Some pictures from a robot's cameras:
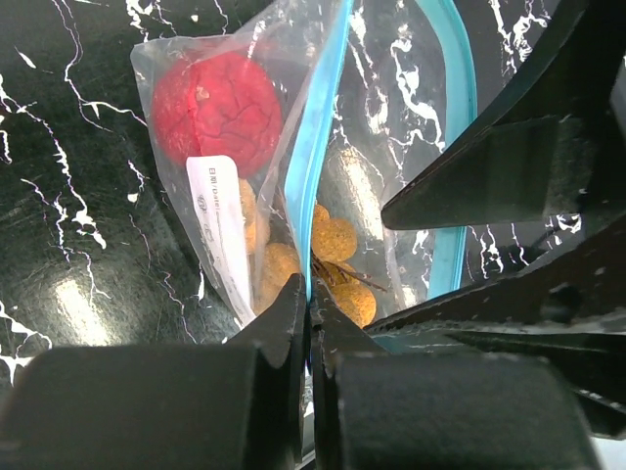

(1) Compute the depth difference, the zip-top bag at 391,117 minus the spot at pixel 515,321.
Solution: The zip-top bag at 391,117 is farther from the camera than the spot at pixel 515,321 by 0.218 m.
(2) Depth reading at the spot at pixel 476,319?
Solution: As far as I can tell, the spot at pixel 476,319 is 0.099 m from the camera.
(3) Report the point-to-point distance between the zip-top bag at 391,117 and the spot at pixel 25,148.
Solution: A straight line from the zip-top bag at 391,117 to the spot at pixel 25,148 would be 0.250 m long.
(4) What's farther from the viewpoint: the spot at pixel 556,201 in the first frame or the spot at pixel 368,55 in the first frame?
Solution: Of the spot at pixel 556,201 in the first frame and the spot at pixel 368,55 in the first frame, the camera is farther from the spot at pixel 368,55 in the first frame.
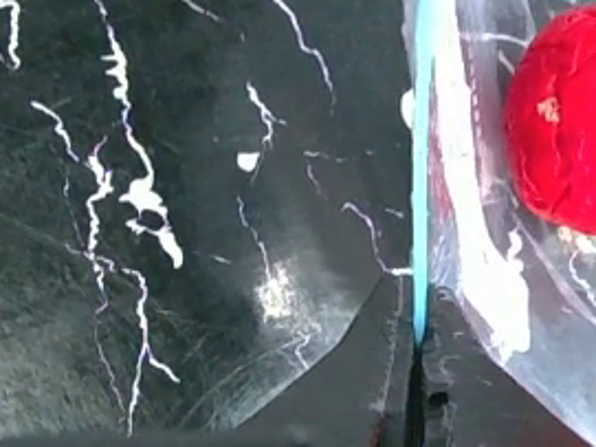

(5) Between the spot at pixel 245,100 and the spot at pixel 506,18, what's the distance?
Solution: The vector from the spot at pixel 245,100 to the spot at pixel 506,18 has a length of 0.091 m.
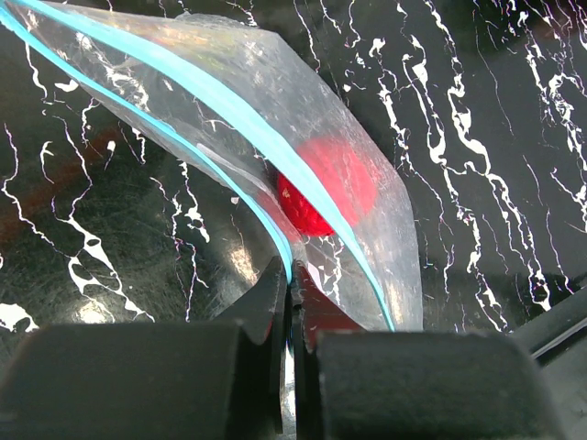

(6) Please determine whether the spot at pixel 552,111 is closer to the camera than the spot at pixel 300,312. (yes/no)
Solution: No
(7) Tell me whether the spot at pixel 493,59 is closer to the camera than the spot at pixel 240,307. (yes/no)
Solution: No
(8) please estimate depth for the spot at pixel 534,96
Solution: Along the camera's viewing axis, the spot at pixel 534,96 is 0.368 m out.
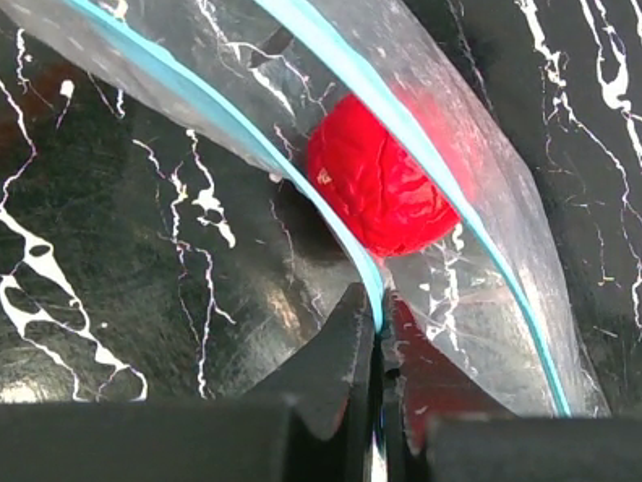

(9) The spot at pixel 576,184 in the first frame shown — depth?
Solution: The camera's distance to the spot at pixel 576,184 in the first frame shown comes out to 0.137 m.
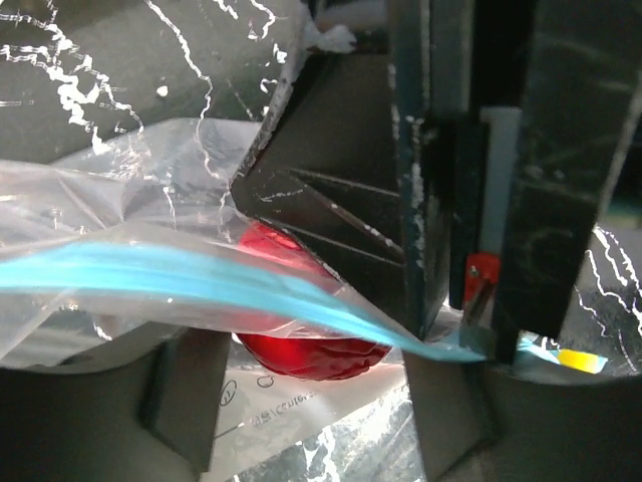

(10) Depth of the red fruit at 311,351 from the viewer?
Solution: Looking through the camera, the red fruit at 311,351 is about 0.121 m away.
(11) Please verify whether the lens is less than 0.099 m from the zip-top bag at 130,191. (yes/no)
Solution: No
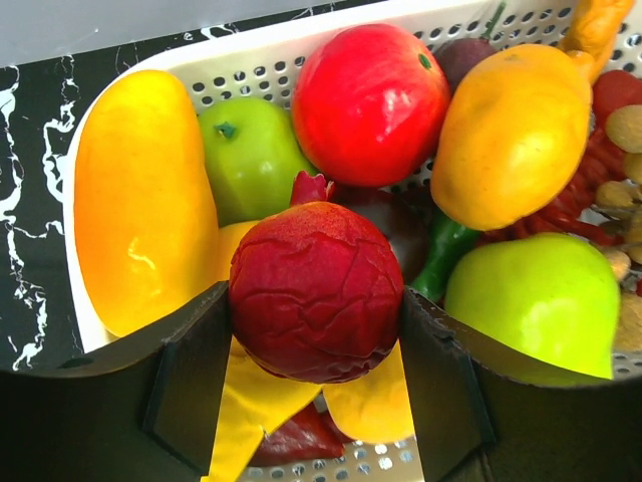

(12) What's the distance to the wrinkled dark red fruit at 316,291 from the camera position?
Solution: The distance between the lens and the wrinkled dark red fruit at 316,291 is 0.117 m.
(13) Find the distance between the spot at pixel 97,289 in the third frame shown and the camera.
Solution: The range from the camera to the spot at pixel 97,289 in the third frame shown is 0.228 m.
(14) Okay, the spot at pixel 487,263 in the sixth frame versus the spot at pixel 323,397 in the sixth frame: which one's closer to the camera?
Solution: Depth-wise, of the spot at pixel 487,263 in the sixth frame and the spot at pixel 323,397 in the sixth frame, the nearer is the spot at pixel 487,263 in the sixth frame.
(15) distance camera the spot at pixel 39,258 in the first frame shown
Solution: The distance between the lens and the spot at pixel 39,258 in the first frame shown is 0.224 m.
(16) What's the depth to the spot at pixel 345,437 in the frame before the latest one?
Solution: The range from the camera to the spot at pixel 345,437 in the frame before the latest one is 0.178 m.
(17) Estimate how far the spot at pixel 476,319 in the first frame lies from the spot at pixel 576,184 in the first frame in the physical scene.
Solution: The Euclidean distance from the spot at pixel 576,184 in the first frame to the spot at pixel 476,319 in the first frame measures 0.077 m.
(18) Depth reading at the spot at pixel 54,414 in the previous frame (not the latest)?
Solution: The estimated depth of the spot at pixel 54,414 in the previous frame (not the latest) from the camera is 0.041 m.
